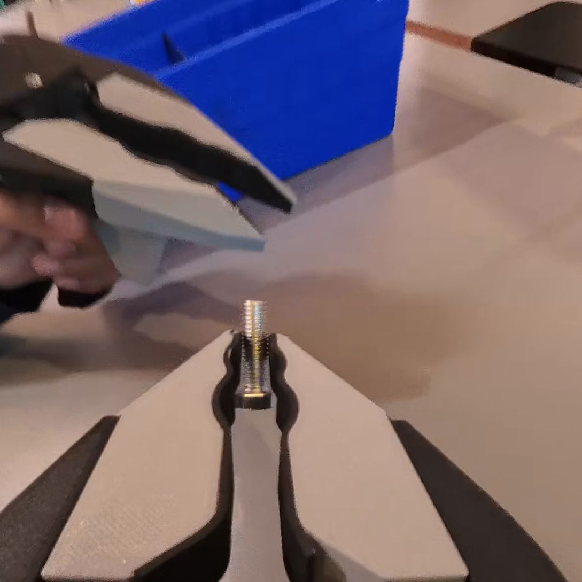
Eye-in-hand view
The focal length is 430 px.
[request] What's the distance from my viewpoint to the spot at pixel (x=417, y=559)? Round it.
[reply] 6 cm
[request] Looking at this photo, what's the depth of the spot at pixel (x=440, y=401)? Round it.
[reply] 20 cm
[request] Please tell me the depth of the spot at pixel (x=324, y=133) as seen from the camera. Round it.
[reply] 36 cm
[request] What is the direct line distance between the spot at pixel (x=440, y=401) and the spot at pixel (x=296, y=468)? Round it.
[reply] 14 cm
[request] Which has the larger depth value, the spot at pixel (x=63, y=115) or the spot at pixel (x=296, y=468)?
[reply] the spot at pixel (x=63, y=115)
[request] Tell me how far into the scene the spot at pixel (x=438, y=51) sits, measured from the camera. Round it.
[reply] 49 cm
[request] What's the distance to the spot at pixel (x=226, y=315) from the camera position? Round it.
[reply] 27 cm
